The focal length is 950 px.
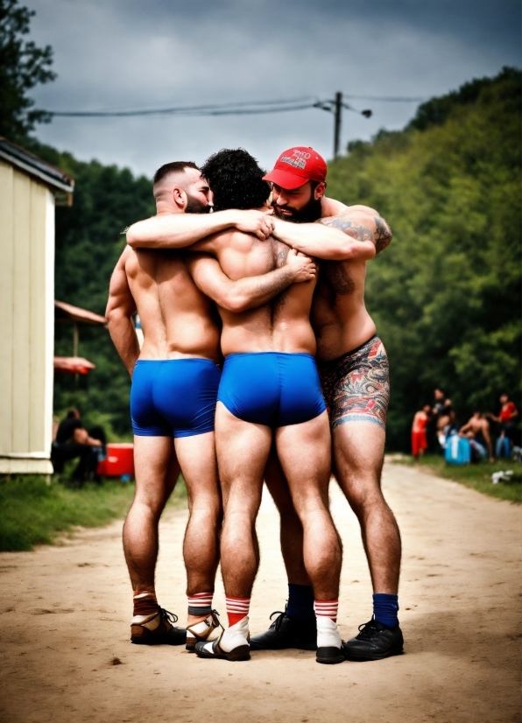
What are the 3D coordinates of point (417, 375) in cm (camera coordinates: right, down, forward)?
(626, 58, 3800)

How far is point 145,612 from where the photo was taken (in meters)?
4.83

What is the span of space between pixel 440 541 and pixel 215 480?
4.67 metres

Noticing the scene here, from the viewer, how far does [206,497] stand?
4.70m

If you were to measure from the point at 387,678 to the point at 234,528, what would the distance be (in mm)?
959

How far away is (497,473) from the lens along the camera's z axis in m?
15.6

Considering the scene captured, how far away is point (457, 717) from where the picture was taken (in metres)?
3.36

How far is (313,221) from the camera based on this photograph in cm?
481

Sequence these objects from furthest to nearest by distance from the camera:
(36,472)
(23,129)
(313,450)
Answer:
(23,129), (36,472), (313,450)

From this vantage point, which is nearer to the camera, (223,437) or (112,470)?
(223,437)

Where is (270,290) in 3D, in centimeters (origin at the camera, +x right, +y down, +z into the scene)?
(4, -33, 443)

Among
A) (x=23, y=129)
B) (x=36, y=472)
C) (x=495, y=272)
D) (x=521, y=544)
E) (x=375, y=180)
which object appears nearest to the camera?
(x=521, y=544)

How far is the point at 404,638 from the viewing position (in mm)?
4875

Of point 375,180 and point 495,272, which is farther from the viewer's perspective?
point 375,180

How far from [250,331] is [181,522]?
278 inches

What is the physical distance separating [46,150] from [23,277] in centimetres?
3043

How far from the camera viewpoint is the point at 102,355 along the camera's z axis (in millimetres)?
48156

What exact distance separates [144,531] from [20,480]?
7801 mm

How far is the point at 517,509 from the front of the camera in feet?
37.4

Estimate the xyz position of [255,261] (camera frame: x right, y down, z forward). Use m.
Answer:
(-0.03, -0.48, 4.54)

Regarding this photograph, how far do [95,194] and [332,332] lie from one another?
5178 centimetres

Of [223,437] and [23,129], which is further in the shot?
[23,129]

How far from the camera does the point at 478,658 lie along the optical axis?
14.0ft
